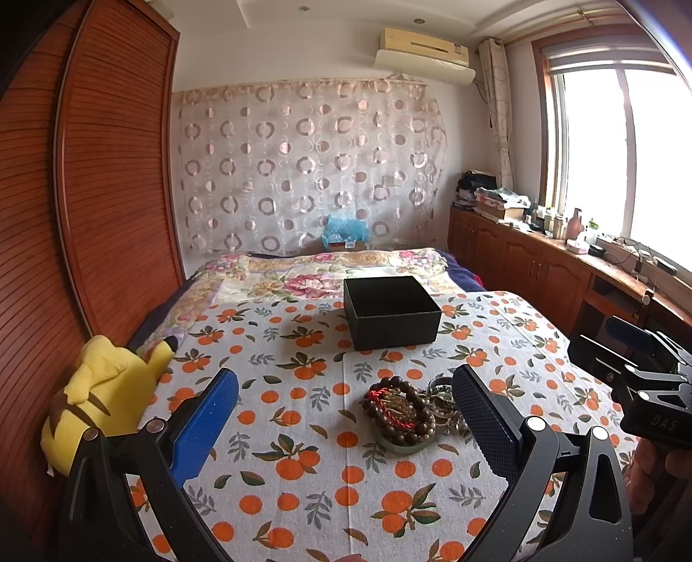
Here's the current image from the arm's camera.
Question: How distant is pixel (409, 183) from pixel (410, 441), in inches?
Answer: 86.9

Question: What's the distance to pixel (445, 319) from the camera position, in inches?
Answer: 17.8

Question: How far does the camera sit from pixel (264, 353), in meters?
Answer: 0.370

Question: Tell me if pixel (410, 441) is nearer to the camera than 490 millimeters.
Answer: yes

